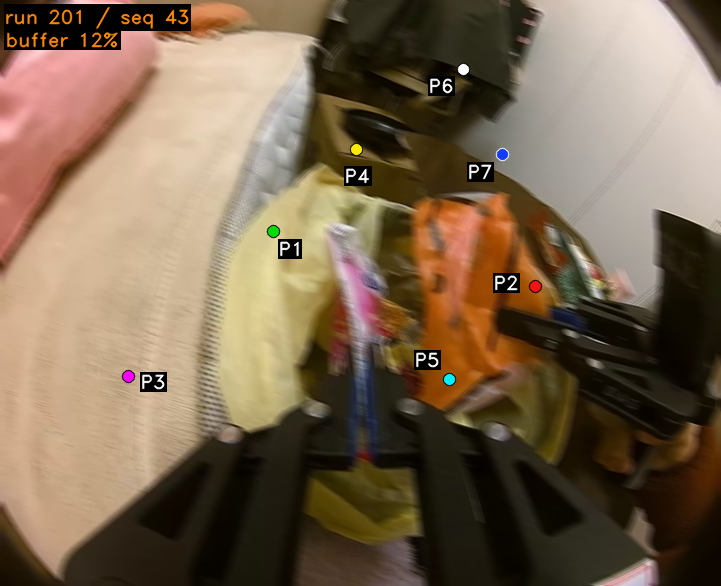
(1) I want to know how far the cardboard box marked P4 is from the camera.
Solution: 64.9 centimetres
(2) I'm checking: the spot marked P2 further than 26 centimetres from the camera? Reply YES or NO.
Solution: NO
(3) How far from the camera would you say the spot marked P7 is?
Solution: 109.1 centimetres
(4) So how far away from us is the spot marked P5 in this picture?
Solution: 12.9 centimetres
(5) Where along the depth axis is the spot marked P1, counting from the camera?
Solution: 11.9 centimetres
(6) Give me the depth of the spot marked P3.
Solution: 7.8 centimetres
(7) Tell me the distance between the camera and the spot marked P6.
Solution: 65.7 centimetres
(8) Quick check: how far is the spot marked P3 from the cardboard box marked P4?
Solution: 69.7 centimetres
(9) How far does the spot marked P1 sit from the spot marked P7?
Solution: 136.7 centimetres
